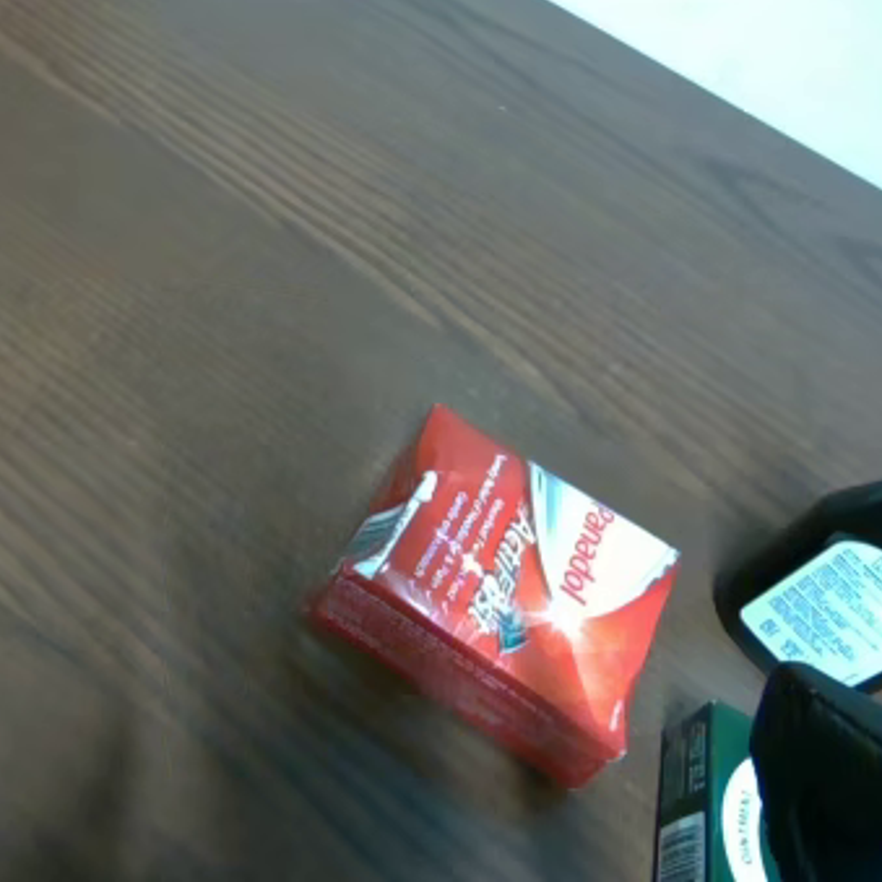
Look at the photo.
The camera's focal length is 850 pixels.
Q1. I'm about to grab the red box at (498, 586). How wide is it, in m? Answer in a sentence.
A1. From the image, the width of the red box at (498, 586) is estimated at 0.080 metres.

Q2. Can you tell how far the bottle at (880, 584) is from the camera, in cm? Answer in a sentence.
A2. The camera is separated from the bottle at (880, 584) by 22.9 centimetres.

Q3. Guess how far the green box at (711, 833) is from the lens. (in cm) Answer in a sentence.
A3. The green box at (711, 833) lies at roughly 20.4 centimetres from the camera.

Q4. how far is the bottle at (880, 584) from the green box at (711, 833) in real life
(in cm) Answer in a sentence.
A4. The Euclidean distance from the green box at (711, 833) to the bottle at (880, 584) measures 8.4 centimetres.

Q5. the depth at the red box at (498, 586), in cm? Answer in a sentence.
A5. In this image, the depth of the red box at (498, 586) is roughly 21.9 centimetres.

